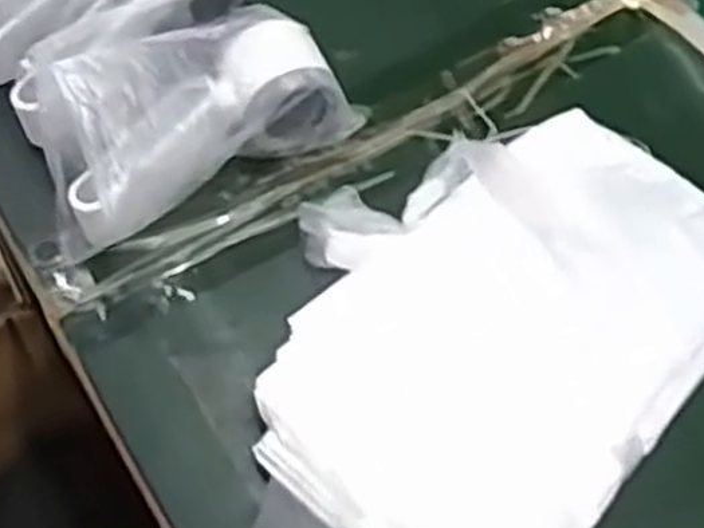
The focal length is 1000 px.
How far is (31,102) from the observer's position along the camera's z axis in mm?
539

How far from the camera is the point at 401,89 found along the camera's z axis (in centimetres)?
60.6

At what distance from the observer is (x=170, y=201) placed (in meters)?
0.532

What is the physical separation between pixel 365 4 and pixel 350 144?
118 millimetres

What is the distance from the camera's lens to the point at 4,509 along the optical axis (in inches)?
28.46

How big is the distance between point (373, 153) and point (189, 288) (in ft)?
0.430

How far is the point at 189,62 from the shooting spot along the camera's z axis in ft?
1.726

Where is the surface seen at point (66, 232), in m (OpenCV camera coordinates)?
(-0.154, -0.018, 0.537)

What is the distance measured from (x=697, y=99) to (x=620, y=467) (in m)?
0.243

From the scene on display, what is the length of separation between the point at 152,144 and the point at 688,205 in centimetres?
28.3

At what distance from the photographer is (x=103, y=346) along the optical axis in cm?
51.3

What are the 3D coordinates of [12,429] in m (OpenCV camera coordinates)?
(-0.240, 0.115, 0.716)

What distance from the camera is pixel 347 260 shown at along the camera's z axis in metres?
0.488

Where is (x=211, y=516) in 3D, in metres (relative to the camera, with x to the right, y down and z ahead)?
(-0.065, 0.115, 0.474)

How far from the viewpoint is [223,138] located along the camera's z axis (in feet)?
1.772

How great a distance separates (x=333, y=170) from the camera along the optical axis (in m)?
0.567
